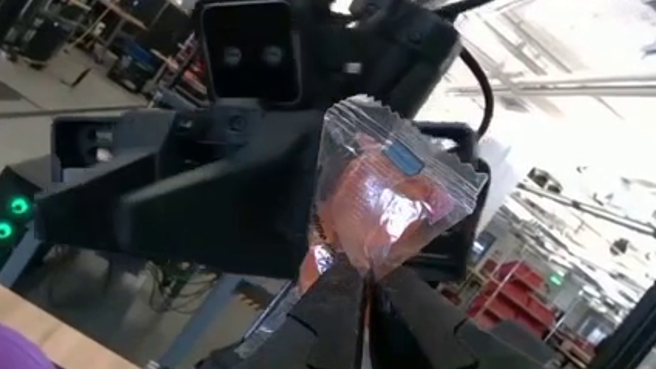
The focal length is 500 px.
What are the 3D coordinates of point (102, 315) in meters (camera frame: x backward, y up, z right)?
(-2.125, -0.566, -0.973)

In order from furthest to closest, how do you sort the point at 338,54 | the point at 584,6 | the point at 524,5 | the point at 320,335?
the point at 524,5 > the point at 584,6 > the point at 338,54 > the point at 320,335

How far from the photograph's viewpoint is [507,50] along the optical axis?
3.85m

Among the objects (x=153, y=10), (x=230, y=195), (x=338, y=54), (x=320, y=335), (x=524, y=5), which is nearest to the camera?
(x=320, y=335)

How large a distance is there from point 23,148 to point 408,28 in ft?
12.69

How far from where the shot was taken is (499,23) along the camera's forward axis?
3.71 m

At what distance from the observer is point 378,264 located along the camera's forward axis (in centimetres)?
9.1

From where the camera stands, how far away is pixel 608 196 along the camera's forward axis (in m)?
4.25

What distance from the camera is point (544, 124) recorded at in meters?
4.33

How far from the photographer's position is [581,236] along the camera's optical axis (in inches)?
172.58

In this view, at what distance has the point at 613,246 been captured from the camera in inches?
169.88

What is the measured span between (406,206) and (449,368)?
0.108ft

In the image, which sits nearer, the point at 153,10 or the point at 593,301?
the point at 593,301

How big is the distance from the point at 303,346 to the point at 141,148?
0.463 feet

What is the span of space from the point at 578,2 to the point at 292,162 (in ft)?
11.13

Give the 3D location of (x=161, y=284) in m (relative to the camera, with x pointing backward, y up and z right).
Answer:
(-2.740, -0.555, -0.924)

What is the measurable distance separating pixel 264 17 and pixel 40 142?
4.06m

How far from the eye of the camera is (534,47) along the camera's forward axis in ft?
11.98

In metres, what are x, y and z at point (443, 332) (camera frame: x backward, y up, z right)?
(-0.070, -0.021, 0.016)

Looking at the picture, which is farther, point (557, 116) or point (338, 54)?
point (557, 116)

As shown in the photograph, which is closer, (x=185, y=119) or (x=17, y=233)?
(x=185, y=119)

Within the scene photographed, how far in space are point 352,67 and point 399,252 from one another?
0.16 metres

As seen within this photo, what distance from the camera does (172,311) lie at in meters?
2.58
